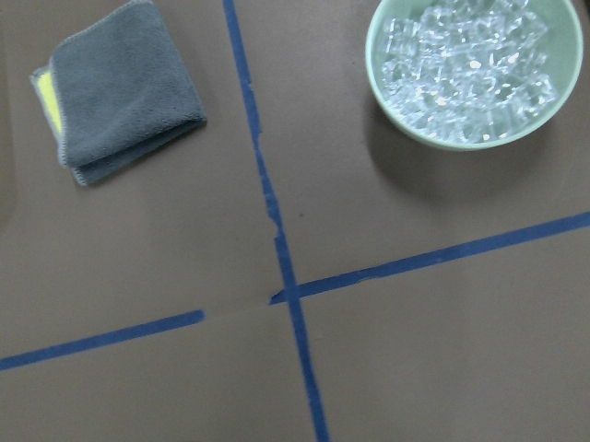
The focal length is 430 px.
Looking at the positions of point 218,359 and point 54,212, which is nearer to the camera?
point 218,359

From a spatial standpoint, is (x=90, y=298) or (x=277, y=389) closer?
(x=277, y=389)

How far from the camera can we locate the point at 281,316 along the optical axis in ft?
1.08

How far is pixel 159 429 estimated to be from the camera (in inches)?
13.05

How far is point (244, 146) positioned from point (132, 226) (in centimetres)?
11.6

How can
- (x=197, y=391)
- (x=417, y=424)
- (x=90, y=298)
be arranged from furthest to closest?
(x=90, y=298), (x=197, y=391), (x=417, y=424)

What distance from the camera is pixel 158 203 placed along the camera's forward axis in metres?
0.36

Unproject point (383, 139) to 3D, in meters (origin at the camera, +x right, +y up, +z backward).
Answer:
(0.069, 0.063, -0.335)

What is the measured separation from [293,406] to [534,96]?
27.6cm

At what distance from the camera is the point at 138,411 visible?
336 mm

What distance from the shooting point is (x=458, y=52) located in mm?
302

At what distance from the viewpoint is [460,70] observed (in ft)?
0.99

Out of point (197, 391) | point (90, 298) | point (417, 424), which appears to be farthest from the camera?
point (90, 298)

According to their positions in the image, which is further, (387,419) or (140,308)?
(140,308)

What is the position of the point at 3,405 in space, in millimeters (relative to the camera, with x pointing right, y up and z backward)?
(-244, -155, -352)

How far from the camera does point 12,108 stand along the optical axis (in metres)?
0.39

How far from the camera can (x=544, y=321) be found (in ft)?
0.99

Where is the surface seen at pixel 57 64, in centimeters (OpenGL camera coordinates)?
(-21.0, 13.6, -37.4)

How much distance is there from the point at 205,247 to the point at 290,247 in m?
0.07

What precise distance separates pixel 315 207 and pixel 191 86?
146 mm

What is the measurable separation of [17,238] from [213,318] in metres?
0.19

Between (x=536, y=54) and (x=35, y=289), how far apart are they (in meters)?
0.43

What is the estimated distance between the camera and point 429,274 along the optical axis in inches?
12.50
